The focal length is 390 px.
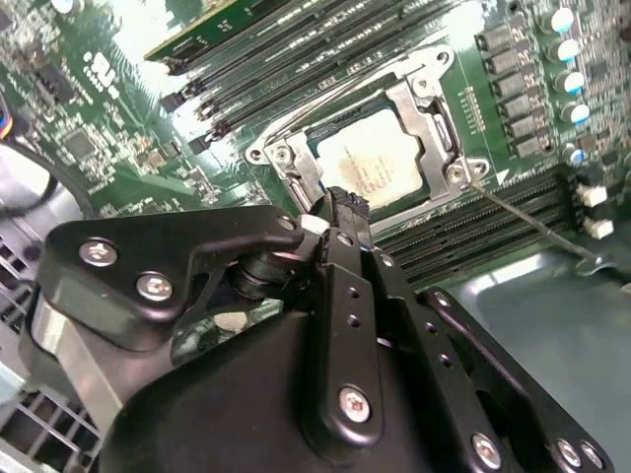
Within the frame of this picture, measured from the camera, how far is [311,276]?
0.115 metres

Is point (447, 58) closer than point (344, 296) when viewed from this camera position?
No

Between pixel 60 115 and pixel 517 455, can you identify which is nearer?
pixel 517 455

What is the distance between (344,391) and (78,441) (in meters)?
0.223

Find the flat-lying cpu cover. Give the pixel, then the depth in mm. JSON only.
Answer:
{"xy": [433, 122], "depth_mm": 173}

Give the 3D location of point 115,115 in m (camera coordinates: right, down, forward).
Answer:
(-0.093, -0.056, 0.182)

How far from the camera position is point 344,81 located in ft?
0.560

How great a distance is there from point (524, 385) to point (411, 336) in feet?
0.102

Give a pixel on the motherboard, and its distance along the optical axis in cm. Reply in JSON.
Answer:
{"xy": [119, 148], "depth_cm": 19.0}

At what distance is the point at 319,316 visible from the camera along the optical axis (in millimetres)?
82

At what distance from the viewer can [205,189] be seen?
20.0cm

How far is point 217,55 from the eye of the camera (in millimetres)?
165

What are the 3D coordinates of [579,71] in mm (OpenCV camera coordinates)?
(115, -71, 168)

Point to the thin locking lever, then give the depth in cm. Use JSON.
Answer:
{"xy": [532, 222], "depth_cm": 20.1}

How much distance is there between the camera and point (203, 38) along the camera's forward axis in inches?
5.80

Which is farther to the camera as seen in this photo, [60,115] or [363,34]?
[60,115]

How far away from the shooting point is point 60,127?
18.5cm

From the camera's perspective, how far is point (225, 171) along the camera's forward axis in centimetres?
19.5

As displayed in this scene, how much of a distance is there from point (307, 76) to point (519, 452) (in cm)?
15.2

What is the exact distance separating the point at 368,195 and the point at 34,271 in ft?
0.671
